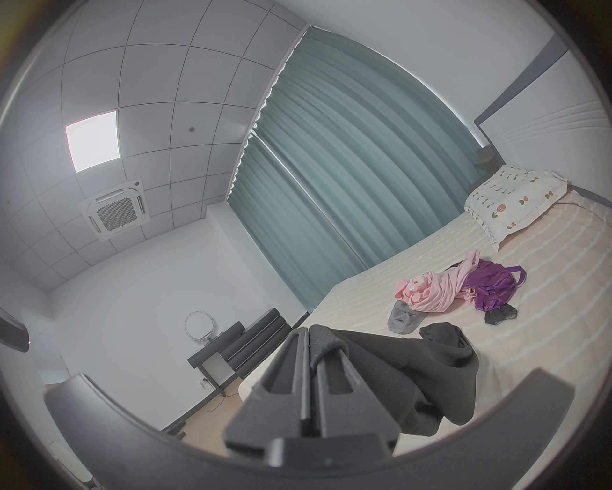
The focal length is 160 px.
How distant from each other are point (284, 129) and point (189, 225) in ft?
8.687

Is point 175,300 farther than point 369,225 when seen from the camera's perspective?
Yes

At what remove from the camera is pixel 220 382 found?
1964 millimetres

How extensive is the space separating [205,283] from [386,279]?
2.898 meters

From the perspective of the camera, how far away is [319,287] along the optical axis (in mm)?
2606

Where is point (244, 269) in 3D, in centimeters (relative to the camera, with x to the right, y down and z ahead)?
(-113.3, 44.6, 291.3)

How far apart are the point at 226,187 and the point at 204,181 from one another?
58.5 cm

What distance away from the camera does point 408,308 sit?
0.536m

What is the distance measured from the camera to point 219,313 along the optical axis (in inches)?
100.12

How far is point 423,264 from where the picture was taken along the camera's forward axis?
83.6cm

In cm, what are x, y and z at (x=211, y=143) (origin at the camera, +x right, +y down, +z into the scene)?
(-132.4, -142.9, 189.0)

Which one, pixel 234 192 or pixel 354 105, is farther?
pixel 234 192

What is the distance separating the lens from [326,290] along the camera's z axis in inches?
98.89

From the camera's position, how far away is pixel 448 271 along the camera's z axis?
46.7cm

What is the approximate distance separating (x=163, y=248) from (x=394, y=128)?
3.878 metres

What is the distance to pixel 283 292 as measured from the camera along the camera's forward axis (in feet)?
9.816

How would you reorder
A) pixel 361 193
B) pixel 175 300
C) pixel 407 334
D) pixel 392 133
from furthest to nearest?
pixel 175 300 > pixel 361 193 > pixel 392 133 > pixel 407 334

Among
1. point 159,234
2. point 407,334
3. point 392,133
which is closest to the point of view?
point 407,334

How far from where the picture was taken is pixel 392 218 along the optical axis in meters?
1.536

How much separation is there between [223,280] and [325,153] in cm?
269.6

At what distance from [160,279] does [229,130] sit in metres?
2.659

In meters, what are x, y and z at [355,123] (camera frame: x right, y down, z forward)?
(0.490, -1.201, 1.359)

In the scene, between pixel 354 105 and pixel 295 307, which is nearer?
pixel 354 105
